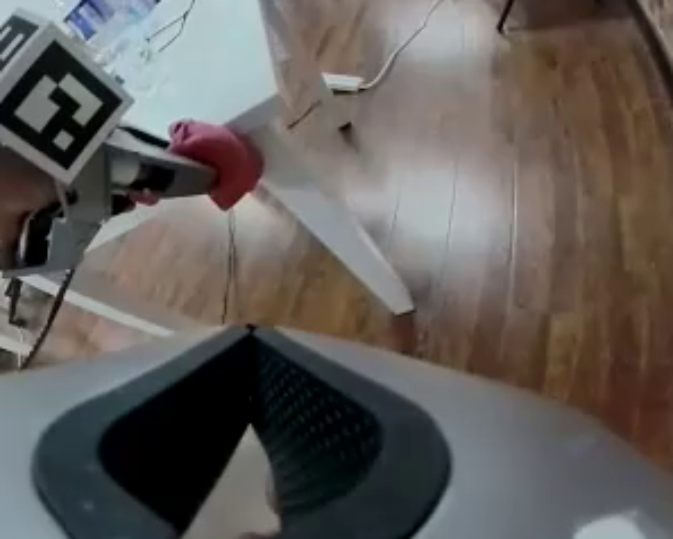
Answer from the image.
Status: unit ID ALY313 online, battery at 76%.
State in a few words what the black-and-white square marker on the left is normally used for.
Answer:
Visual tracking by a camera.
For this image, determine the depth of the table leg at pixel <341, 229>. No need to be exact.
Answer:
499 mm
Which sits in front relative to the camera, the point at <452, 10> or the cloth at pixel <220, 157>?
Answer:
the cloth at pixel <220, 157>
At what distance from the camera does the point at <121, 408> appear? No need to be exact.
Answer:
67 mm
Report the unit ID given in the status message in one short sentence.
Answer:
The unit ID is ALY313.
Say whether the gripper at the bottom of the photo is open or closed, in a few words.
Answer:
It looks partly open.
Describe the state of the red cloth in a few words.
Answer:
Bunched up and crumpled.
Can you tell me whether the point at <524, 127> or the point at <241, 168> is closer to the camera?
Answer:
the point at <241, 168>
